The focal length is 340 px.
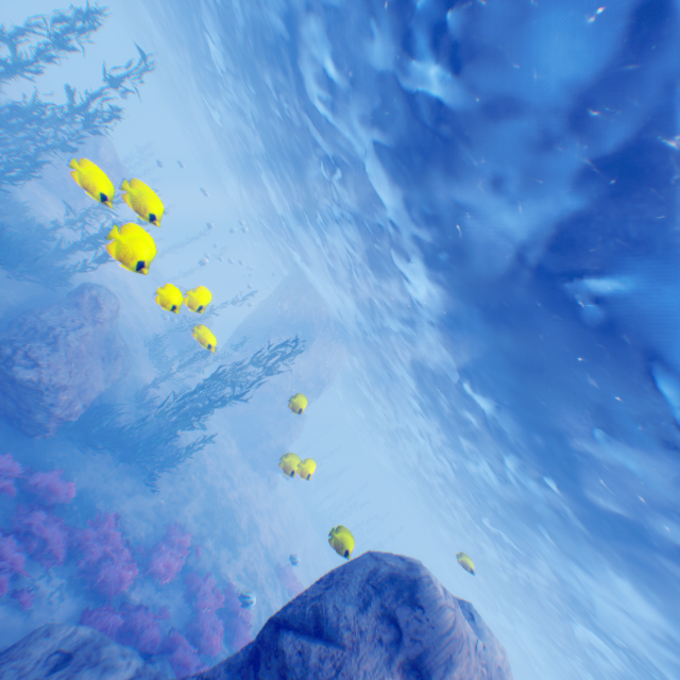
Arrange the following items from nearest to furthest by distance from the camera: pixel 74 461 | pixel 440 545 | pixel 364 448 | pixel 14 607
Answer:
pixel 14 607 → pixel 74 461 → pixel 440 545 → pixel 364 448

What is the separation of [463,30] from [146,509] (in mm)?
17781

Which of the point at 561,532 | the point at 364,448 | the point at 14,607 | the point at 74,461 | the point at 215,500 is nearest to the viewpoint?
the point at 14,607

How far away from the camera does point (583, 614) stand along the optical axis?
18047 millimetres

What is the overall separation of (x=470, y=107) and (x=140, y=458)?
17238 mm

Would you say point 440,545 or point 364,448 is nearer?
point 440,545

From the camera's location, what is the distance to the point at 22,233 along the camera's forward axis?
13594 millimetres

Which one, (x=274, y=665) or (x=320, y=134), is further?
(x=320, y=134)

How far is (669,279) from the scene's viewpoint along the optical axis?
612 cm

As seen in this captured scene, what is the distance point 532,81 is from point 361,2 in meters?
5.50

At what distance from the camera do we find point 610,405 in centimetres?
885

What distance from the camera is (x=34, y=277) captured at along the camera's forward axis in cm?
1329

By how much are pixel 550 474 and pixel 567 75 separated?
13.0 meters

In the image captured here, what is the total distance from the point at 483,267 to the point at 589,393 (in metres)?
4.50

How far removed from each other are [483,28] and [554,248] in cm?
461

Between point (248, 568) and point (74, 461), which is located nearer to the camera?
point (74, 461)

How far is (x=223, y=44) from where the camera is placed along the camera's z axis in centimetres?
1839

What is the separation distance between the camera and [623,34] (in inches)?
195

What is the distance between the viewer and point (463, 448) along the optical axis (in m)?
20.2

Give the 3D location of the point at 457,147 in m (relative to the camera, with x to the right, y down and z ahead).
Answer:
(2.97, -4.88, 8.61)

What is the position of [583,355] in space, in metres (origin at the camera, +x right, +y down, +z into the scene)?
(6.25, 0.40, 8.72)

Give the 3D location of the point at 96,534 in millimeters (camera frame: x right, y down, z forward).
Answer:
(-7379, 5900, 10289)

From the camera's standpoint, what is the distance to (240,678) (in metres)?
5.82
